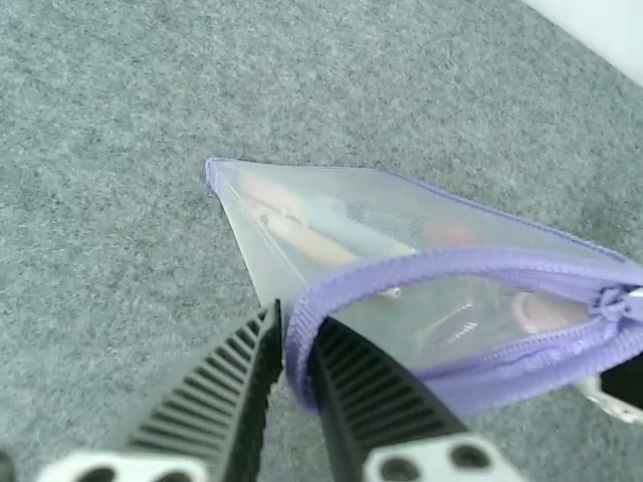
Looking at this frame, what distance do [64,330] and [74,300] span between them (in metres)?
0.017

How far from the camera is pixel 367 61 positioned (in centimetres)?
33.8

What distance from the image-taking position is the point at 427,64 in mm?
353

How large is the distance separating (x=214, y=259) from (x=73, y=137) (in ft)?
0.363

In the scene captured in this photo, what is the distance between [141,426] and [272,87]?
0.882 ft

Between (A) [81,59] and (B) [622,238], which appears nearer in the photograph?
(A) [81,59]

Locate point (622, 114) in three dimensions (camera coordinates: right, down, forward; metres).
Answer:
(0.268, -0.112, 0.402)

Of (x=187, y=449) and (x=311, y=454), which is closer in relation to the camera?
(x=187, y=449)

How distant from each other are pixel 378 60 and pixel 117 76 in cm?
18.2

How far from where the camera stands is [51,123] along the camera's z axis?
271 mm

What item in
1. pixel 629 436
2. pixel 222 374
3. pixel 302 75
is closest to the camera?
pixel 222 374

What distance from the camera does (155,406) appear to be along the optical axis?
0.090 m

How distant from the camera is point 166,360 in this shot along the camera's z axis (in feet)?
0.880

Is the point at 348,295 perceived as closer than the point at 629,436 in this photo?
Yes

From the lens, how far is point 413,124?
34.1cm

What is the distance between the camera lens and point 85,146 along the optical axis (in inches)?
10.80

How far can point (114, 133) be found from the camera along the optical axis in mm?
280

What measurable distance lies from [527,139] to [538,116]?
0.023 metres

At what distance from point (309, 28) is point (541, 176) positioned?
0.704 feet

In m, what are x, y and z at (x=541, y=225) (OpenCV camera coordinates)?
(0.174, -0.012, 0.358)

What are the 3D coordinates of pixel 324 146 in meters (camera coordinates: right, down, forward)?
(0.003, -0.067, 0.318)

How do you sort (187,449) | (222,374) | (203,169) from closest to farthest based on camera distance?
(187,449) → (222,374) → (203,169)

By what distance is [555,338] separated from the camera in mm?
152
